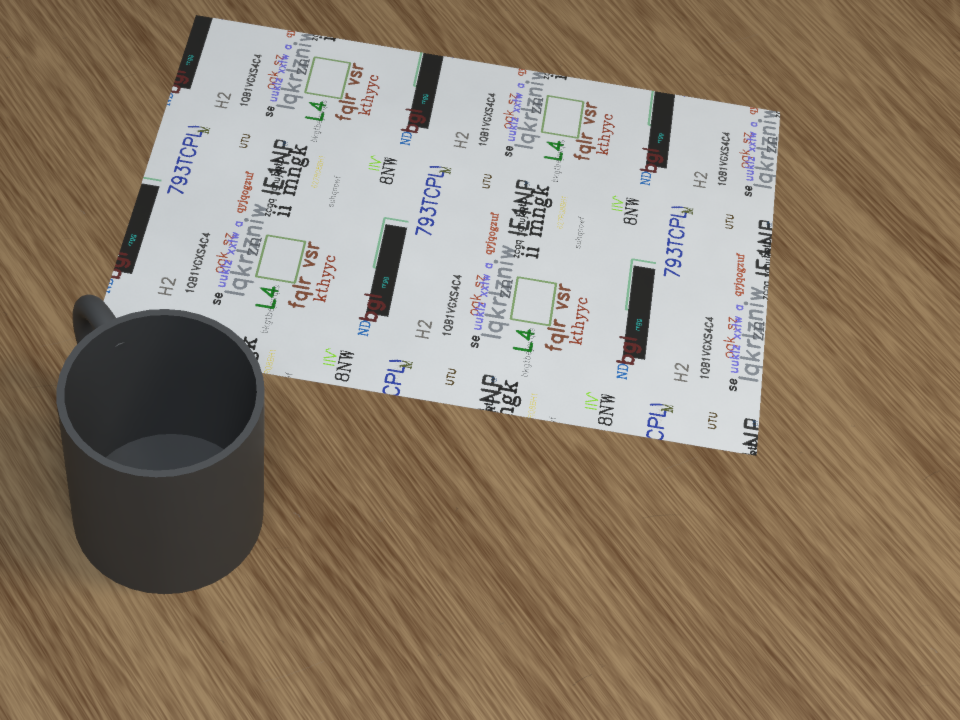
What's the depth to the mug at 162,420?
a) 84.8cm
b) 156.1cm
a
Report the depth value at the spot at pixel 519,642.
a) 81.8cm
b) 119.5cm
c) 56.0cm
d) 38.3cm
a
Checking: how far is the spot at pixel 136,281 from my camera right now?
a) 42.6cm
b) 90.9cm
b
If you stretched a string from the mug at 162,420 straight to the spot at pixel 618,223, how long would it be?
a) 14.0cm
b) 24.3cm
c) 8.0cm
b
Between the spot at pixel 48,313 and the spot at pixel 136,281, how far is it?
a) 2.1cm
b) 4.2cm
b
Compute the norm of the vector from the spot at pixel 519,642 to the spot at pixel 614,246.
a) 37.4cm
b) 21.7cm
b
Where along the depth axis is the spot at pixel 154,183, counting from the camera?
a) 164.6cm
b) 94.4cm
b
